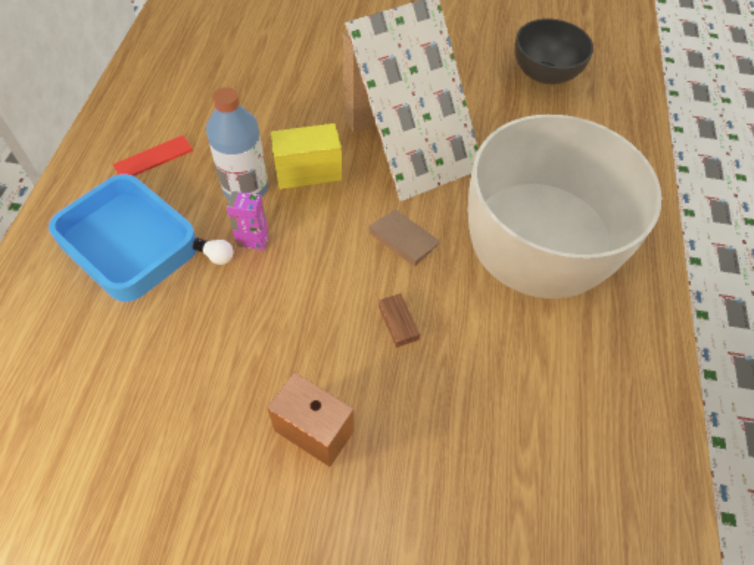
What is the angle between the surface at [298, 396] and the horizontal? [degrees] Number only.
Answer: 0
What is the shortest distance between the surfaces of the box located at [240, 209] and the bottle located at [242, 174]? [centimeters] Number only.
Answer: 4.8
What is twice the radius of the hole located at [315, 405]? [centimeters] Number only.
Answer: 1.2
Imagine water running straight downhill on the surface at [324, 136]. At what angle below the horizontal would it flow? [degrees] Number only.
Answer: 0
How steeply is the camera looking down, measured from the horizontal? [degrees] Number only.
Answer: 58
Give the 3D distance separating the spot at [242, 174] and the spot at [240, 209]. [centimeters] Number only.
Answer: 8.1
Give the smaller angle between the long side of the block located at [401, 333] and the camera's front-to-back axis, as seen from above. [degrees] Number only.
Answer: 24
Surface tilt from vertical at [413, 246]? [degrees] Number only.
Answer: 76
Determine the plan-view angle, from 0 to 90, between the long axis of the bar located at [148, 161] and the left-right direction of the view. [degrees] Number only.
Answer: 34
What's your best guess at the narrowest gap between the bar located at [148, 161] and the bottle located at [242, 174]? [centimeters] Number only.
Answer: 7.3
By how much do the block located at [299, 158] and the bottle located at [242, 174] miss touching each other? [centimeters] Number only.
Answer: 1.4
